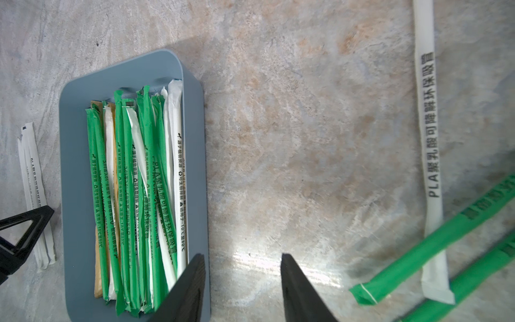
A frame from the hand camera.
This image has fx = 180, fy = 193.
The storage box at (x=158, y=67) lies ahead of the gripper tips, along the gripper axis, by 0.13 m.
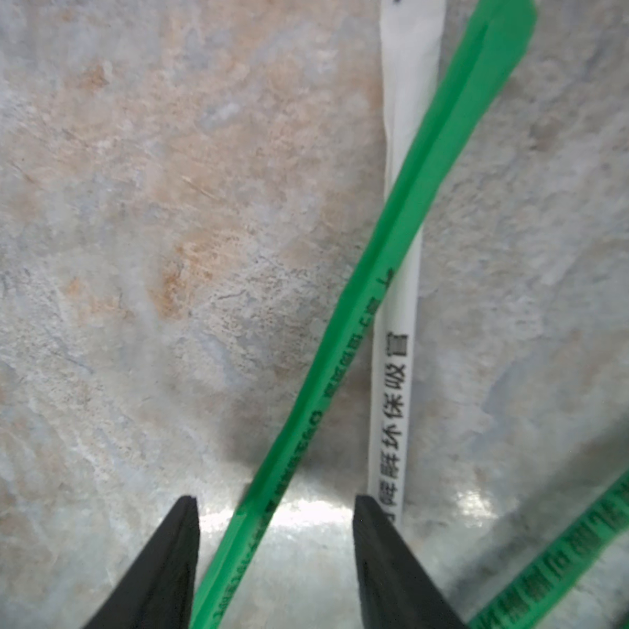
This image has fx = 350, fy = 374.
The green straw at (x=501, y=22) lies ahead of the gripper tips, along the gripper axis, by 0.03 m.
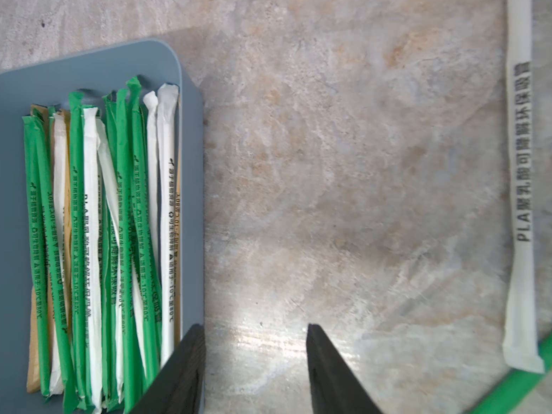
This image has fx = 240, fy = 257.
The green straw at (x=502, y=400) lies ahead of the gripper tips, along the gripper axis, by 0.01 m.
